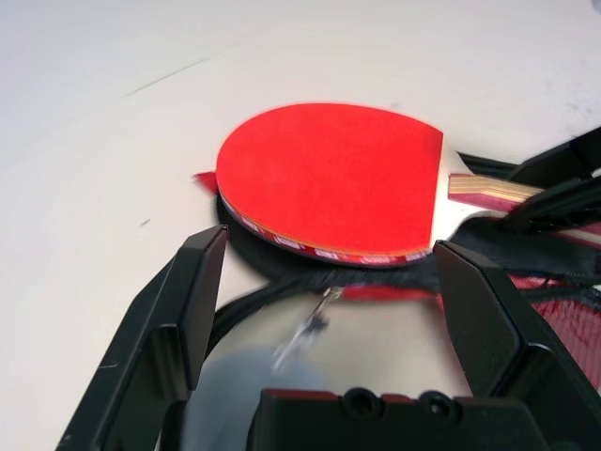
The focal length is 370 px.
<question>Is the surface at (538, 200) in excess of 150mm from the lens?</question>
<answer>Yes.</answer>
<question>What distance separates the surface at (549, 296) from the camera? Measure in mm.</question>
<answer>From the lens, the surface at (549, 296) is about 218mm away.</answer>
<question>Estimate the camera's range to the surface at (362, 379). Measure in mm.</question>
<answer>The surface at (362, 379) lies at roughly 203mm from the camera.</answer>
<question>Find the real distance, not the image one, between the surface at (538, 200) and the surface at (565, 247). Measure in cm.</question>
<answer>The straight-line distance between the surface at (538, 200) and the surface at (565, 247) is 5.1cm.</answer>
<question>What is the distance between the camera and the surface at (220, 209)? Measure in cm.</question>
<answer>The distance from the camera to the surface at (220, 209) is 26.8cm.</answer>
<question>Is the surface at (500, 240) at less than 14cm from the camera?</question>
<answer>No.</answer>
